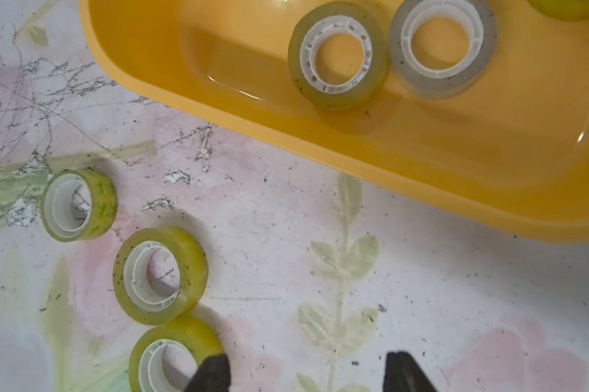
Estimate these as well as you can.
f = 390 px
Ignoring left-right and up-down, how far ahead of the fingers along the gripper's axis is the yellow plastic storage box at (534, 173)?
(A) 3.7 in (B) 8.4 in (C) 2.5 in (D) 5.6 in
A
Determine the lateral and vertical displacement of the end effector required to align it with the yellow plastic storage box at (534, 173) in the gripper's frame.
(A) 4.1 in left and 0.0 in up (B) 4.1 in right and 0.0 in up
B
